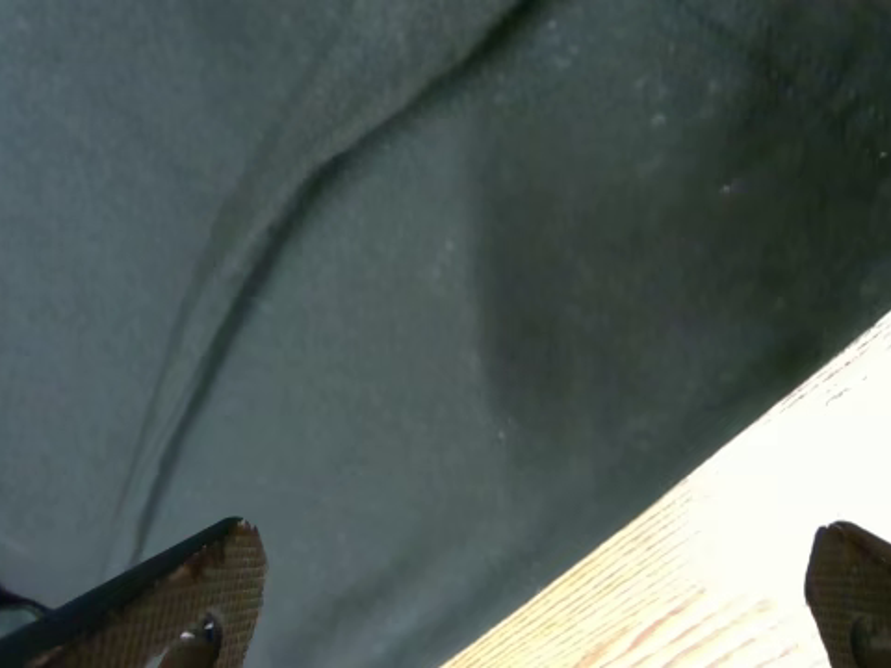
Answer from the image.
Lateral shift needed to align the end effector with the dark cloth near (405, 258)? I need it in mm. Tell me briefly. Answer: That's 37 mm to the left.
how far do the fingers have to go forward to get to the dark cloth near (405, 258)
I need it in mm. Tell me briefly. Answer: 92 mm forward.
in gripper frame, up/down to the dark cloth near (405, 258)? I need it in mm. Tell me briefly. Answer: Move 19 mm up.
